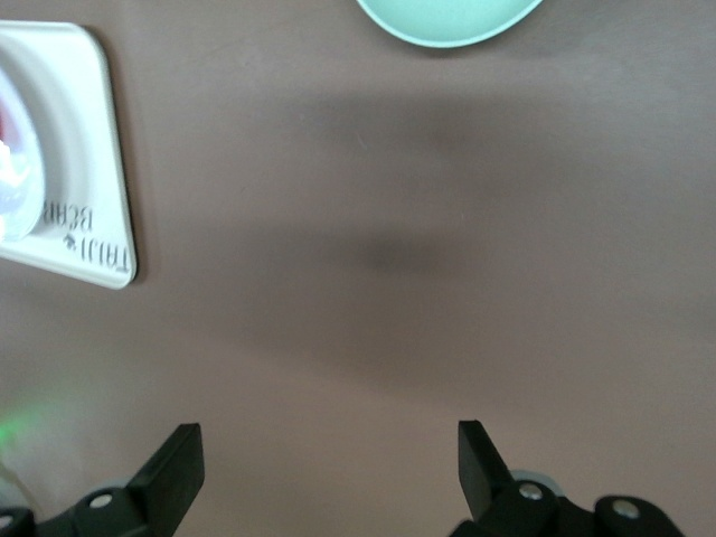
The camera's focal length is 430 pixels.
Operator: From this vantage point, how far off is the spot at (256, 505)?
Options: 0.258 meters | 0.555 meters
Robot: 0.555 meters
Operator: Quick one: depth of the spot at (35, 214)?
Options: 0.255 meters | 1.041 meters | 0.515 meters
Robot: 0.515 meters
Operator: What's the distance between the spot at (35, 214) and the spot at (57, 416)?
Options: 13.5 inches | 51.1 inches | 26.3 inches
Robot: 13.5 inches
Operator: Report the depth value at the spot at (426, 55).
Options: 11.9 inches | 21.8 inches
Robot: 11.9 inches
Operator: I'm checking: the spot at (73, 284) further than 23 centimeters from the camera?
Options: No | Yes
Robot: Yes
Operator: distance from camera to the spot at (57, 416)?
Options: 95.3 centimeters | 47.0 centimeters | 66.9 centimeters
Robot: 66.9 centimeters
